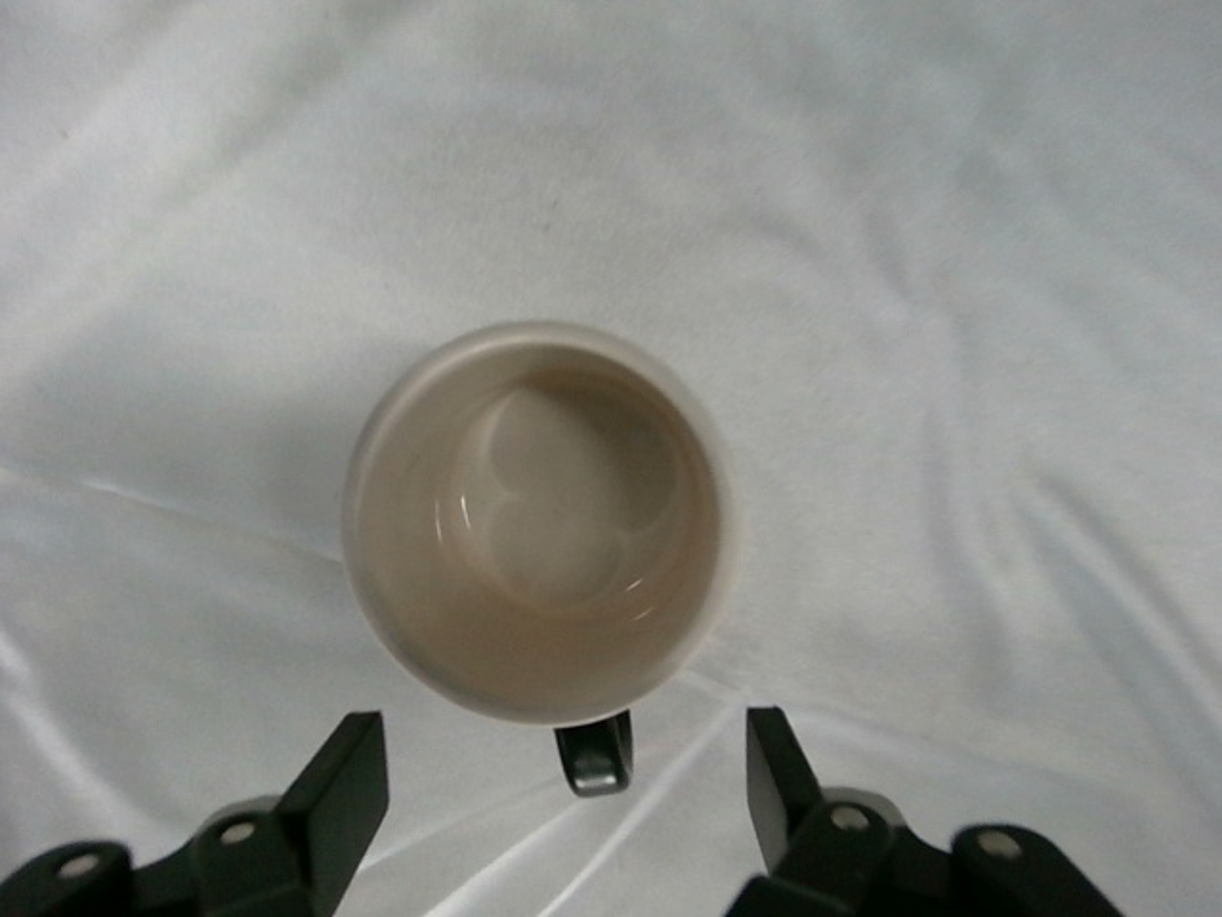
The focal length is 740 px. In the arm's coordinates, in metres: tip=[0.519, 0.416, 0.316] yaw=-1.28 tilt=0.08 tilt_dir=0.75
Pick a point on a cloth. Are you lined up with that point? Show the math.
Cloth: at (913, 234)
Spot straight below the gripper: (592, 617)
Gap right in the image ≈ 0.119 m
Gap up in the image ≈ 0.137 m
Image right, in the arm's axes = (cos(yaw), sin(yaw)) = (cos(-1.28), sin(-1.28)) = (0.287, -0.958)
Image up, in the arm's axes = (-sin(yaw), cos(yaw)) = (0.958, 0.287)
Move = gap right × image right + gap up × image up = 0.119 × (0.287, -0.958) + 0.137 × (0.958, 0.287) = (0.165, -0.075) m
New position = tip + move = (0.519, 0.416) + (0.165, -0.075) = (0.684, 0.341) m
Length of the move = √(0.165² + (-0.075)²) = 0.181 m
Lined up (within 0.02 m)? 0.181 ≥ 0.02, so no
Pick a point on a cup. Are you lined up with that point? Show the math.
Cup: at (524, 554)
Spot straight below the gripper: (592, 617)
Gap right in the image ≈ -0.023 m
Gap up in the image ≈ 0.023 m
Image right, in the arm's axes = (cos(yaw), sin(yaw)) = (cos(-1.28), sin(-1.28)) = (0.287, -0.958)
Image up, in the arm's axes = (-sin(yaw), cos(yaw)) = (0.958, 0.287)
Move = gap right × image right + gap up × image up = -0.023 × (0.287, -0.958) + 0.023 × (0.958, 0.287) = (0.015, 0.029) m
New position = tip + move = (0.519, 0.416) + (0.015, 0.029) = (0.534, 0.445) m
Length of the move = √(0.015² + 0.029²) = 0.033 m
Lined up (within 0.02 m)? 0.033 ≥ 0.02, so no
